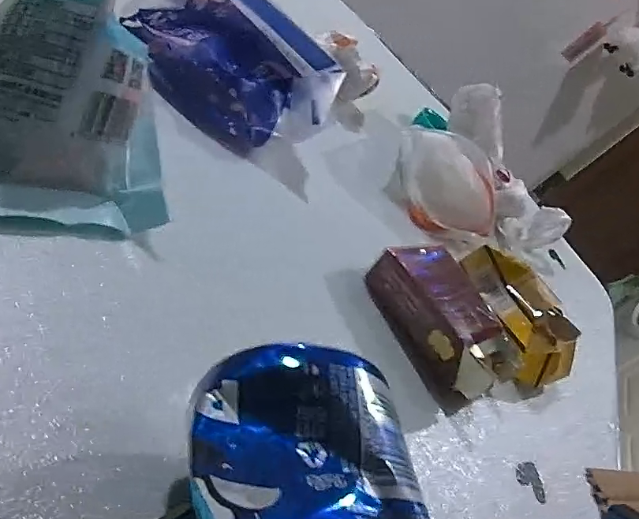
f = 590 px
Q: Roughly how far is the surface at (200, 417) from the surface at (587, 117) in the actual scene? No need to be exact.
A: 1132 millimeters
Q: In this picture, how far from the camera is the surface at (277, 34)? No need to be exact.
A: 338 millimeters
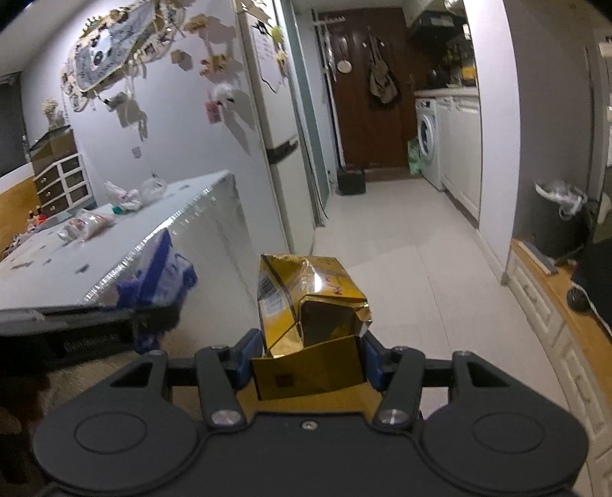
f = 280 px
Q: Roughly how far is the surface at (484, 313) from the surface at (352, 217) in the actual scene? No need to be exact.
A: 1293 millimeters
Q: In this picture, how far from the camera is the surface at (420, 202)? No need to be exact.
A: 2225 millimeters
